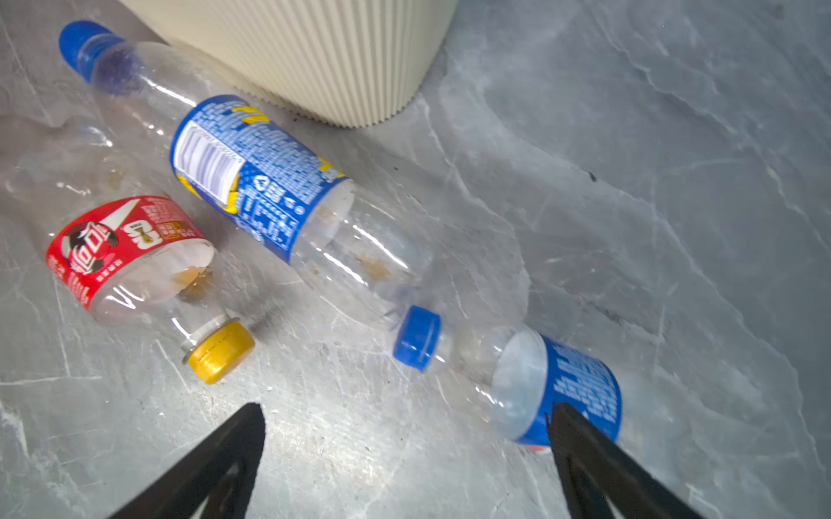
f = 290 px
<question>If you covered the half of the photo that does show the blue-labelled bottle near (x=174, y=114), which half would stay visible, left or right?</question>
<answer>Right</answer>
<question>Suppose a robot must pull the blue-labelled bottle near (x=174, y=114), not push it, so it lines up with the image centre. Which side of the blue-labelled bottle near (x=174, y=114) should the gripper hold, left or right?</question>
<answer>Right</answer>
